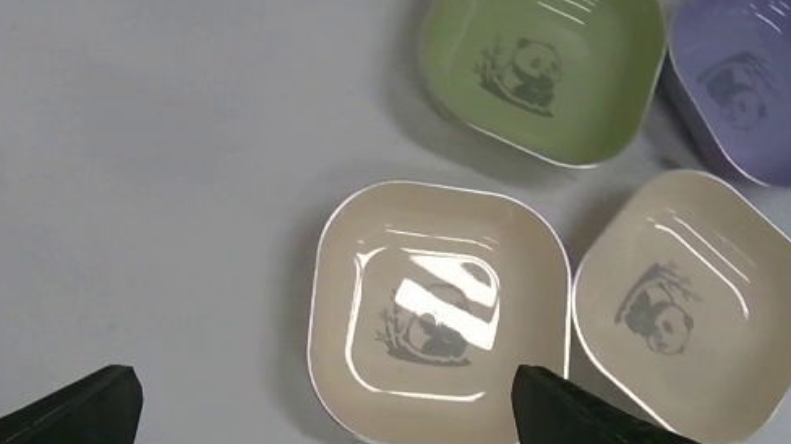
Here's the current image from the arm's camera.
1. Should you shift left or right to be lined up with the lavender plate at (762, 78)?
Right.
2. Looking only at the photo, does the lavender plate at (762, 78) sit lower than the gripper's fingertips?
No.
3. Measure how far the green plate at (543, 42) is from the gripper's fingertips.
Approx. 34.4 cm.
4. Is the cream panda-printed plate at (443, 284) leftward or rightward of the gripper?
Right.
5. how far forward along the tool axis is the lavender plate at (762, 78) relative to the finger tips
Approx. 30.8 cm.
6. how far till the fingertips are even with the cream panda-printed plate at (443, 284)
Approx. 16.6 cm.
